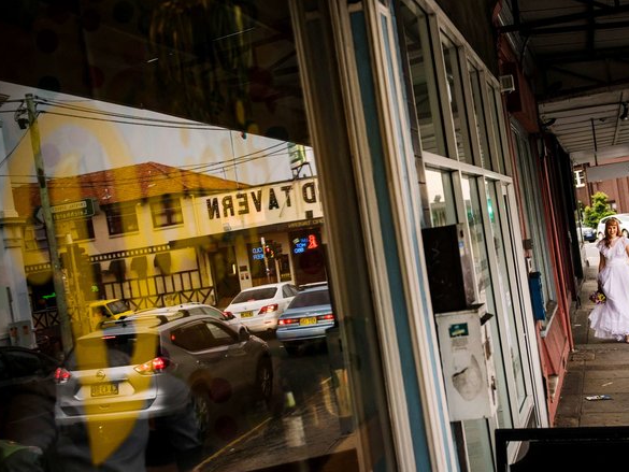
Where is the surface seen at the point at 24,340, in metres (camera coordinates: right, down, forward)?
(-0.75, 0.27, 2.16)

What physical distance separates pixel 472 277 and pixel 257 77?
4.30 feet

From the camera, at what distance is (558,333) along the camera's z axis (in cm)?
1031

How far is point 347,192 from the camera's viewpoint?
125 inches

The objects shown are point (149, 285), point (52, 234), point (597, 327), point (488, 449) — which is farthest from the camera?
point (597, 327)

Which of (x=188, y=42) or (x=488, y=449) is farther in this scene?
(x=488, y=449)

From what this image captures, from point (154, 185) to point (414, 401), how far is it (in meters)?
1.26

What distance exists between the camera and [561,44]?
37.0ft

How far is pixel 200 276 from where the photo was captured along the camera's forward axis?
2.90 meters

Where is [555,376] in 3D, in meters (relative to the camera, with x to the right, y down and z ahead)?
(2.74, 1.60, 8.80)

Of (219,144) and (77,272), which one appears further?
(219,144)

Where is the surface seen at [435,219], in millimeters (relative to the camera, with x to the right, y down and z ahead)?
(647, -86, 4216)

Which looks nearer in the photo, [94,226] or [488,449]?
[94,226]

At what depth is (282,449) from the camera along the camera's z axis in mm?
3301

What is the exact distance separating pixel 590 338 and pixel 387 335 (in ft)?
35.3

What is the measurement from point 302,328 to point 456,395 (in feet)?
2.29

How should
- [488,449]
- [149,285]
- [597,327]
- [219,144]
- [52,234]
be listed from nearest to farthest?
[52,234], [149,285], [219,144], [488,449], [597,327]

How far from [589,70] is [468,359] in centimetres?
1107

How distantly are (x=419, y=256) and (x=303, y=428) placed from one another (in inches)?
33.5

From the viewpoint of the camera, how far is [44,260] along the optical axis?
2258mm

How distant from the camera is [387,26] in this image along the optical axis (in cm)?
323

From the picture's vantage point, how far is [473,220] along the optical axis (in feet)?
18.2

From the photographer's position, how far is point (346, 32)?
10.2 ft
